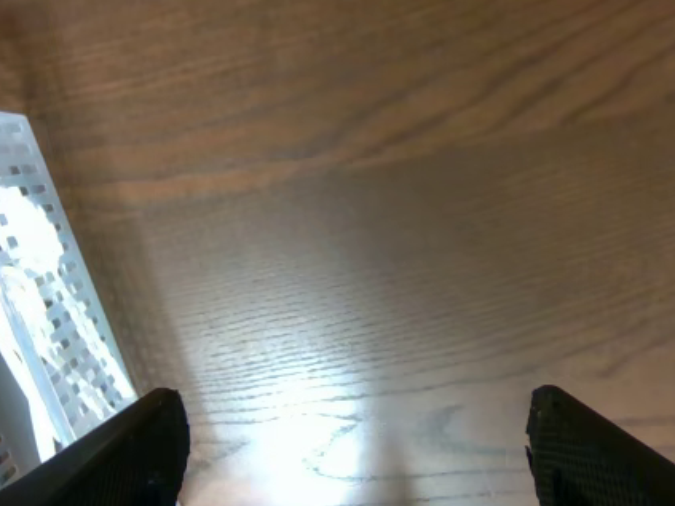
How far back from the lens is the surface at [613, 200]? In cm, please. Format: JSON
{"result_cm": 33.4}
Between the surface at [557, 471] and the surface at [300, 412], how far is it? In cm, please. Format: JSON
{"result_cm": 31.6}
How far is the surface at [193, 375] from the surface at [594, 225]? In cm, please. Format: JSON
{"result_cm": 29.8}
Please tell me whether the surface at [300, 412] or the surface at [125, 465] is farther from the camera. Format: JSON
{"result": "surface at [300, 412]"}
The surface at [409, 39] or the surface at [557, 471], which one's closer? Format: JSON
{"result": "surface at [557, 471]"}
What is the depth value of the surface at [594, 225]? In cm, please. Format: JSON
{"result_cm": 33.8}
How far does the camera sit from the surface at [193, 375]? In cm, please. Format: JSON
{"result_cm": 38.1}
